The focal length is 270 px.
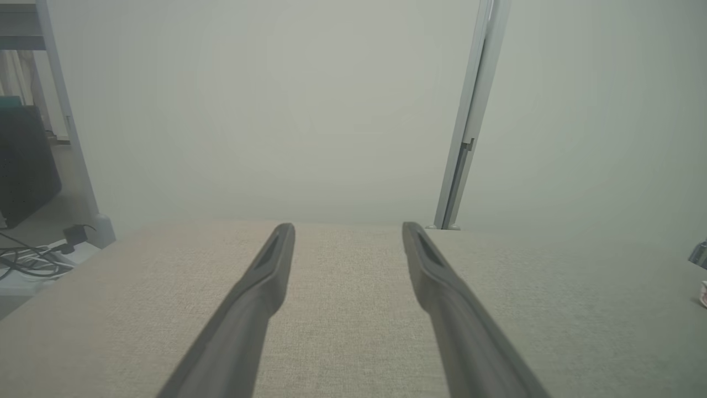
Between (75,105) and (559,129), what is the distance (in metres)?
1.22

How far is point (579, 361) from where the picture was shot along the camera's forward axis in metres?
0.25

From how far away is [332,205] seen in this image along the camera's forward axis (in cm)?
76.3

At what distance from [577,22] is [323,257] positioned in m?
0.82

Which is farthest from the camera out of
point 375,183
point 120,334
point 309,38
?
point 375,183

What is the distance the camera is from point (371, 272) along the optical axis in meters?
0.35

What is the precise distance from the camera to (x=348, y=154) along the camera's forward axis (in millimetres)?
713

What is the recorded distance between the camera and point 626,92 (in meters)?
0.68

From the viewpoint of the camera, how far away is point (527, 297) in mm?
325

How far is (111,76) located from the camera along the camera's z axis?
23.45 inches

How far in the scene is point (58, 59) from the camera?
572mm

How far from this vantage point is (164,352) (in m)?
0.23

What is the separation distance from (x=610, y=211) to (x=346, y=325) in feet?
3.22

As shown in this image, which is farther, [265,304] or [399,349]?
[399,349]

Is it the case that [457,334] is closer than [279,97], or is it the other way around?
[457,334]

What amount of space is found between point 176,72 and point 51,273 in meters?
0.82

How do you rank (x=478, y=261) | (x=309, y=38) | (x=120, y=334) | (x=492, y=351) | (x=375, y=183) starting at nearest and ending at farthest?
(x=492, y=351)
(x=120, y=334)
(x=478, y=261)
(x=309, y=38)
(x=375, y=183)

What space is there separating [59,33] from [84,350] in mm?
732

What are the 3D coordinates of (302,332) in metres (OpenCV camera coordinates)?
(-0.048, 0.117, 0.261)

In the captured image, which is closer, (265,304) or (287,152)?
(265,304)

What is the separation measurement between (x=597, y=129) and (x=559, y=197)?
0.21m

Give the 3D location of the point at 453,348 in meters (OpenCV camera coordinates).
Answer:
(0.025, 0.033, 0.066)

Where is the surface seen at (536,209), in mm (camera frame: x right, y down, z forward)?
(554, -5, 810)
